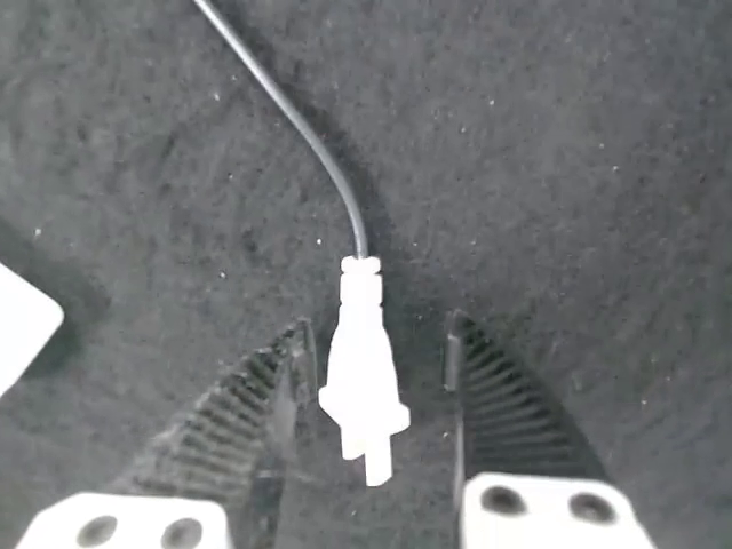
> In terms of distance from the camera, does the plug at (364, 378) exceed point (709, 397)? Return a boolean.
false
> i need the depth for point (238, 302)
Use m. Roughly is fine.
approximately 0.13 m
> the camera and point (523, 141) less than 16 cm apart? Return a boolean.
true
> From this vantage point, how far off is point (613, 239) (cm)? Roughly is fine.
approximately 12 cm
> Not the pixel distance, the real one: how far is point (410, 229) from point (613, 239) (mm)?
approximately 47 mm
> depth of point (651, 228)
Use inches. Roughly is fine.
approximately 5 in
